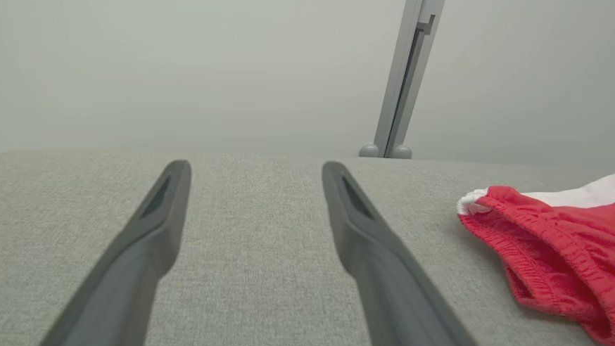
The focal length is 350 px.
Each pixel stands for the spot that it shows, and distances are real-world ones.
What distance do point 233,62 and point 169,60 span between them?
122 mm

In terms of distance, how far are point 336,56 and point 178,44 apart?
0.300m

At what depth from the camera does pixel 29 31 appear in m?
0.566

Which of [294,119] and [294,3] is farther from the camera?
[294,119]

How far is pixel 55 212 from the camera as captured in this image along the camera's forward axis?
0.948 ft

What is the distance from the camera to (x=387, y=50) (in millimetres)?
653

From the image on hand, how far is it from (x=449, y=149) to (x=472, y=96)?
12.3 centimetres

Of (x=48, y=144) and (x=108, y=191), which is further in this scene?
(x=48, y=144)

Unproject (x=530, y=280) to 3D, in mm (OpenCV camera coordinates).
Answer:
(147, 70, 248)

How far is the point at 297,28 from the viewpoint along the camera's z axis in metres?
0.614

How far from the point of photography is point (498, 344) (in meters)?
0.232

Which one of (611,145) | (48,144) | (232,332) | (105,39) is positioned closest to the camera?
(232,332)

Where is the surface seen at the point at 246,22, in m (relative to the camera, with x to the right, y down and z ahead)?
(-0.109, -0.274, 0.599)

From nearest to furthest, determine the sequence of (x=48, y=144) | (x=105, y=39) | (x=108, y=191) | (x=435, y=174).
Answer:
(x=108, y=191) → (x=435, y=174) → (x=105, y=39) → (x=48, y=144)

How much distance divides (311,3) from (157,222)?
1.988 feet

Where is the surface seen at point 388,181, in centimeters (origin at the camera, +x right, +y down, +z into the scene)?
(8.9, 0.8, 39.8)

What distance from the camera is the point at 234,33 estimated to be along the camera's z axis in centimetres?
60.6

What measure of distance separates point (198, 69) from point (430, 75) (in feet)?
1.486

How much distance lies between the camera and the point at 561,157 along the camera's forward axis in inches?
32.04

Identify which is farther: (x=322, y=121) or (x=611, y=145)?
(x=611, y=145)

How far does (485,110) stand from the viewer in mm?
743

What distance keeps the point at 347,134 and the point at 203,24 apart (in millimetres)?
364

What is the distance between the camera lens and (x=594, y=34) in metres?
0.671
